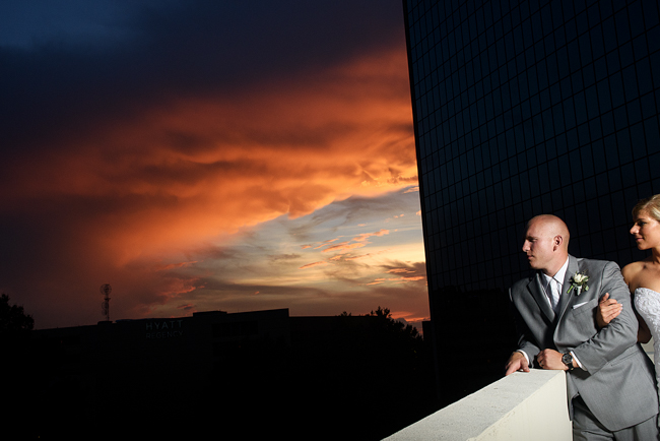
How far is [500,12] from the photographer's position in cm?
5591

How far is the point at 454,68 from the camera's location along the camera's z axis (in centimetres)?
6168

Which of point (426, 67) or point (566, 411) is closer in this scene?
point (566, 411)

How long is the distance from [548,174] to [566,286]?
2018 inches

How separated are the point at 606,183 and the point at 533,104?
35.7ft

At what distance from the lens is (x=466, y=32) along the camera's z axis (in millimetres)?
59759

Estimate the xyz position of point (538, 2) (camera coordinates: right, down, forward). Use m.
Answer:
(18.99, -19.74, 51.79)

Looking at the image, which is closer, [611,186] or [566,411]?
[566,411]

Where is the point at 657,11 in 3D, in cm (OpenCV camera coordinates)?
(2427, -1543, 4186)

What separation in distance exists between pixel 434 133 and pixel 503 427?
64.9 metres

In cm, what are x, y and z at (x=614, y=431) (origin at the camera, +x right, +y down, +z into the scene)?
(168, 124, 326)

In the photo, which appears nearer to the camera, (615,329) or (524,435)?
(524,435)

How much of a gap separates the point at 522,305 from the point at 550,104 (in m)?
51.8

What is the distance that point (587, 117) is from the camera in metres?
47.7

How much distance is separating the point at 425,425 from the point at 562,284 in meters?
1.96

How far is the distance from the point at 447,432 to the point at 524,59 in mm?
57022

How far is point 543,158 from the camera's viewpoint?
2033 inches

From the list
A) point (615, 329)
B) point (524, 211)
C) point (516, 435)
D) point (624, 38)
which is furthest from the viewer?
point (524, 211)

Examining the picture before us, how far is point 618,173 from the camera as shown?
148ft

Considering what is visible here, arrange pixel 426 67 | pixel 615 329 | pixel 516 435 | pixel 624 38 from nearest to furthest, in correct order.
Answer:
pixel 516 435, pixel 615 329, pixel 624 38, pixel 426 67

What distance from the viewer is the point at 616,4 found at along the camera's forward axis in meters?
45.0

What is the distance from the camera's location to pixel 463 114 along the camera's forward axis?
60.5m

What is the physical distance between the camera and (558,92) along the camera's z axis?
164ft
